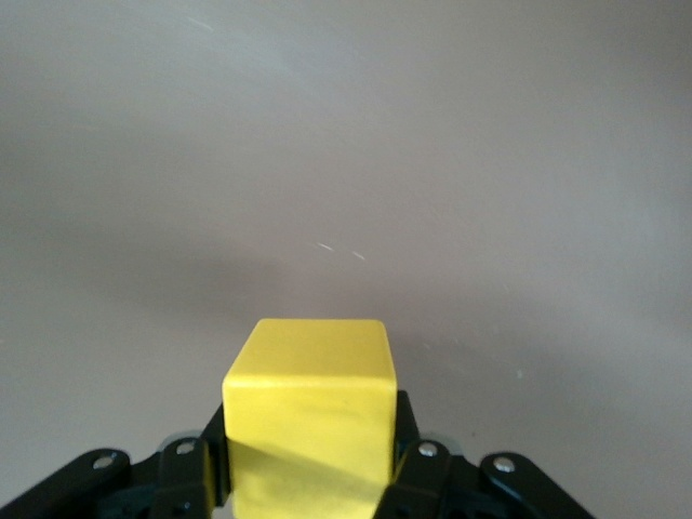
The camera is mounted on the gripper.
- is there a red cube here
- No
